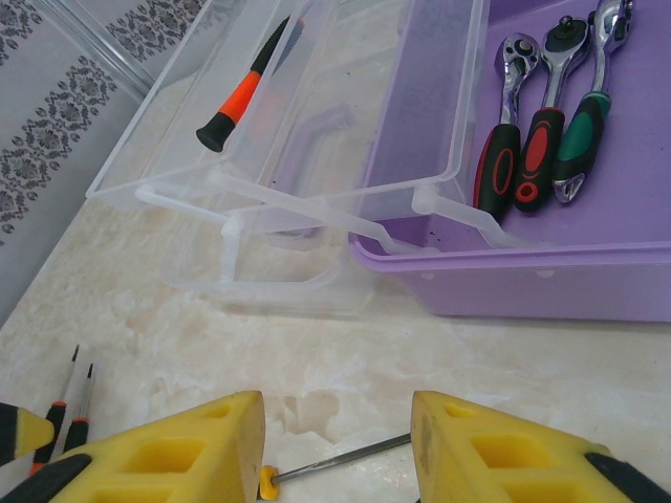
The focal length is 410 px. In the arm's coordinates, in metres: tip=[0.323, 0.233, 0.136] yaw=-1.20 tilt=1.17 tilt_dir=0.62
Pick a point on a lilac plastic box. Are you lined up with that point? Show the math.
Lilac plastic box: at (524, 284)
Going straight down, the gripper lands at: (483, 483)
Error right in the picture ≈ 0.043 m
Error up in the picture ≈ 0.060 m
Picture right, in the arm's axes = (cos(yaw), sin(yaw)) = (cos(-1.20), sin(-1.20)) = (0.362, -0.932)
Picture up, in the arm's axes = (-sin(yaw), cos(yaw)) = (0.932, 0.362)
Move = error right × picture right + error up × picture up = 0.043 × (0.362, -0.932) + 0.060 × (0.932, 0.362) = (0.071, -0.018) m
Target = tip + move = (0.323, 0.233) + (0.071, -0.018) = (0.394, 0.215) m
Length of the move = √(0.071² + (-0.018)²) = 0.073 m
Lined up (within 0.02 m)? 0.073 ≥ 0.02, so no
